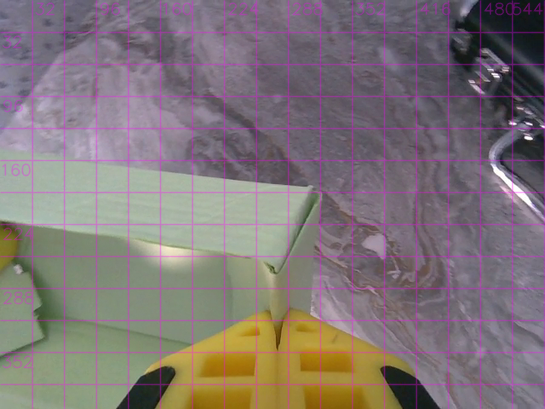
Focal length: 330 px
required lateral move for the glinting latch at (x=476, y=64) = Right.
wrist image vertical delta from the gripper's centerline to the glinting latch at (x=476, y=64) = Up 0.06 meters.
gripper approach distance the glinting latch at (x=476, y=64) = 0.20 meters.
